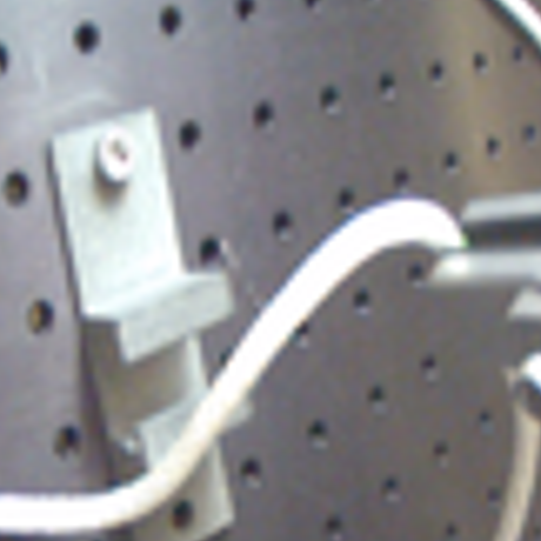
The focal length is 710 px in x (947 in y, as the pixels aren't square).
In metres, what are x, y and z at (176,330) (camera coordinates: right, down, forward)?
(-0.021, 0.010, 0.158)

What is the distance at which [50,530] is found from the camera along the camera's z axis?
0.169 meters

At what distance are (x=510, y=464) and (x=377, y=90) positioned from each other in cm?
12.6

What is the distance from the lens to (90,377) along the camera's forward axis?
0.577ft

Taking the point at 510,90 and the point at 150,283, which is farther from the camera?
the point at 510,90

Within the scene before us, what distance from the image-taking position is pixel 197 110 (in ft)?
0.632

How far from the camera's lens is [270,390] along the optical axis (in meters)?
0.205

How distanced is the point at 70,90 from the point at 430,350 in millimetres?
139

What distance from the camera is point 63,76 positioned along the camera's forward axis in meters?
0.172

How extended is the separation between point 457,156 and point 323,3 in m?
0.069

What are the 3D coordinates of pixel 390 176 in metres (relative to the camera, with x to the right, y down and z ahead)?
(0.040, -0.023, 0.231)

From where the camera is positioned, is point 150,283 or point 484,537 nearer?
point 150,283

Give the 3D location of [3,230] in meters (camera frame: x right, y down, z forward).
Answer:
(-0.066, -0.007, 0.164)

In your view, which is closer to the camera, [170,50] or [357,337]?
[170,50]

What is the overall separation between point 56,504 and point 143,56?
90 mm

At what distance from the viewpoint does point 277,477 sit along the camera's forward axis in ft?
0.676

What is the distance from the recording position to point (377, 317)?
22.7 cm

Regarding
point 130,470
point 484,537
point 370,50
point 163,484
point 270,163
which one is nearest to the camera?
point 163,484

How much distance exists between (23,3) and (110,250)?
53 millimetres

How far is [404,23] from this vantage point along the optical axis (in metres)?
0.235

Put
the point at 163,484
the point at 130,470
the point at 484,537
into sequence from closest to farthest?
the point at 163,484 → the point at 130,470 → the point at 484,537

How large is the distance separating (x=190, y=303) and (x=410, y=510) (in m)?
0.116

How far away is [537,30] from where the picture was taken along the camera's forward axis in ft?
0.896
